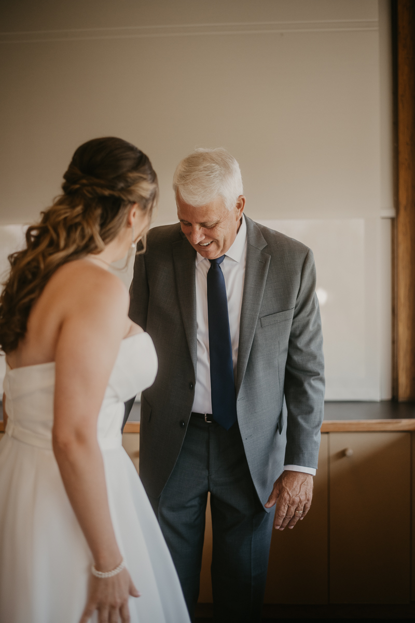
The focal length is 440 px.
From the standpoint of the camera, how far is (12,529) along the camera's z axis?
0.93 metres

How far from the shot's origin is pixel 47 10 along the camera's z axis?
2291 mm

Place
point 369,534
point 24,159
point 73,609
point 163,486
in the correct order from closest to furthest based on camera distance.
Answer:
point 73,609 < point 163,486 < point 369,534 < point 24,159

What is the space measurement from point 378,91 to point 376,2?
0.43 metres

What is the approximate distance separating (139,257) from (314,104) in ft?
4.67

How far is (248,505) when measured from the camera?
1395mm

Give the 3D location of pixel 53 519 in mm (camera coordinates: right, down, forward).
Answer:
(-325, 439, 923)

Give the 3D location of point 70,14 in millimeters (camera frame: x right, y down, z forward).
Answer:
(-714, -1548, 2287)

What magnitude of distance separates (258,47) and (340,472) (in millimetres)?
2140

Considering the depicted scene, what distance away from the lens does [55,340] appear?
34.2 inches

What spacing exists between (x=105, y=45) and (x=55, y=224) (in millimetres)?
1833

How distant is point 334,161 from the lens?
7.54 ft

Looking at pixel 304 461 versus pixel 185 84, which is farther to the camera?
pixel 185 84

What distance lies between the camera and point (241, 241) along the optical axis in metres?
1.46

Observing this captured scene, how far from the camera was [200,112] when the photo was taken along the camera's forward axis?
2314mm

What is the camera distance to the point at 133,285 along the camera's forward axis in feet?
4.99

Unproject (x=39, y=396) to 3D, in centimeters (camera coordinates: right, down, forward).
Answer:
(-36, 18, 92)

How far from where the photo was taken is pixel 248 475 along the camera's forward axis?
139cm

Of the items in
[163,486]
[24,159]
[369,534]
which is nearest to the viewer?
[163,486]

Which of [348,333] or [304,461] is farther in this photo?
[348,333]

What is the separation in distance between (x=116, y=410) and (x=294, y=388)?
656 mm

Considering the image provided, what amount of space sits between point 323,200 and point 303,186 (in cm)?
13
